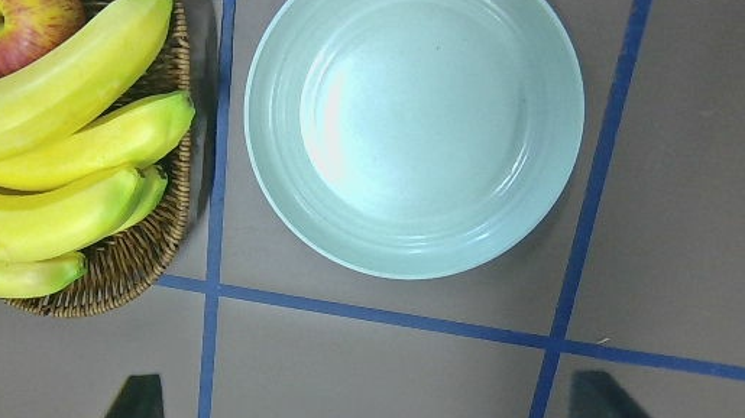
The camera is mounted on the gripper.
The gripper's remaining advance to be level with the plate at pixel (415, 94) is 27 centimeters.
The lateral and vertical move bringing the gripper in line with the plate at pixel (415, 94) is 4 centimeters to the right and 6 centimeters up.
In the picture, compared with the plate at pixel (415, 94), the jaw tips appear lower.
